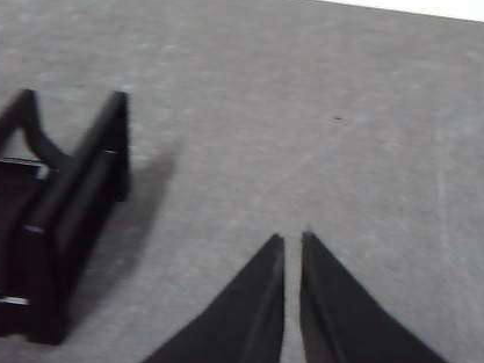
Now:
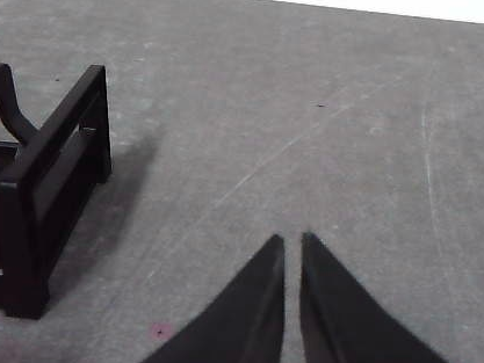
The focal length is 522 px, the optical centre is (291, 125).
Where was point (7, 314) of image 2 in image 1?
[30, 340]
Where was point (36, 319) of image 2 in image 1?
[56, 345]
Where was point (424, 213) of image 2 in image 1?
[434, 239]
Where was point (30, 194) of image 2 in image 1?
[54, 233]
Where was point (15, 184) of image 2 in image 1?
[41, 229]
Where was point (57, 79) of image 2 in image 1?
[79, 86]
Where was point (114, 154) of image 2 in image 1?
[133, 170]
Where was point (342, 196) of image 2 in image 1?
[354, 218]
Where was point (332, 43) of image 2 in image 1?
[351, 46]
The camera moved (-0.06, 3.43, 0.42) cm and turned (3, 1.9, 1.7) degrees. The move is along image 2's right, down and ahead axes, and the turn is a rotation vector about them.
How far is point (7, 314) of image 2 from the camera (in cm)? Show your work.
Match in image 1: (30, 340)
Lens distortion: small
Corrected for the turn = (30, 340) rotated by (-3, -1.9, -1.7) degrees = (9, 385)
Parallax in y = 385 - 314 = 71 px
Pixels from centre = 385 - 125 = 260 px
Depth = (focal length * move down - pixels from centre * move ahead) / parallax = (522 * 3.43 - 260 * 0.42) / 71 = (1790.46 - 109.2) / 71 = 1681.26 / 71 = 23.7 cm
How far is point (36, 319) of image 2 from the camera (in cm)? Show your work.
Match in image 1: (56, 345)
Lens distortion: small
Corrected for the turn = (56, 345) rotated by (-3, -1.9, -1.7) degrees = (36, 389)
Parallax in y = 389 - 319 = 70 px
Pixels from centre = 389 - 125 = 264 px
Depth = (focal length * move down - pixels from centre * move ahead) / parallax = (522 * 3.43 - 264 * 0.42) / 70 = (1790.46 - 110.88) / 70 = 1679.58 / 70 = 24.0 cm
